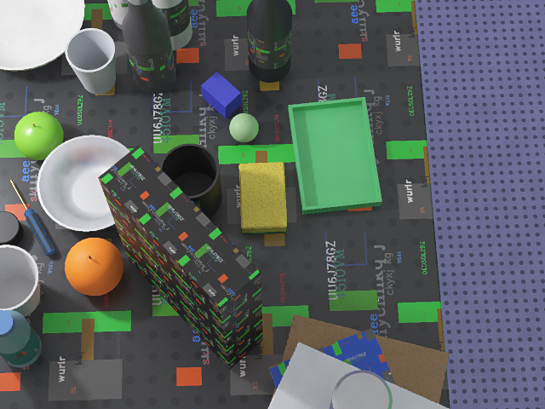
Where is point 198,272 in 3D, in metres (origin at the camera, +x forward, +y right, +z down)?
(1.213, -0.078, 0.072)

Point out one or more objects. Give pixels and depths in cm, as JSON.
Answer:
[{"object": "screwdriver", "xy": [37, 227], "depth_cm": 152.1}, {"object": "cup", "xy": [93, 56], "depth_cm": 160.1}]

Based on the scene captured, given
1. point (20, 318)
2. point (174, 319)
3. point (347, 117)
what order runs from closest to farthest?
point (20, 318), point (174, 319), point (347, 117)

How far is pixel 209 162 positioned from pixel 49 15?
1.158 ft

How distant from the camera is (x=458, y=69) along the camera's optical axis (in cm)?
253.7

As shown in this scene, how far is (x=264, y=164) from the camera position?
60.70 inches

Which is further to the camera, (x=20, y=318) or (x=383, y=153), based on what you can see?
(x=383, y=153)

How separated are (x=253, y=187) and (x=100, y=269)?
0.766ft

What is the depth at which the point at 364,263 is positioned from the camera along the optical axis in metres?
1.518

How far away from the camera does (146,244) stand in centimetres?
130.0

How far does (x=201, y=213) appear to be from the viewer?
123.7cm

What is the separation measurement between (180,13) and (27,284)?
16.41 inches

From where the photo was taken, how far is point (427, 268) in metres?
1.516

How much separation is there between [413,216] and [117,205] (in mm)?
449

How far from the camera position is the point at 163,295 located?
1.480 meters

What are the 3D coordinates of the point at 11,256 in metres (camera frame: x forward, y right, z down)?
(1.462, -0.333, 0.066)

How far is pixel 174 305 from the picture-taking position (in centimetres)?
146.9

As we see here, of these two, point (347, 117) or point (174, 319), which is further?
point (347, 117)
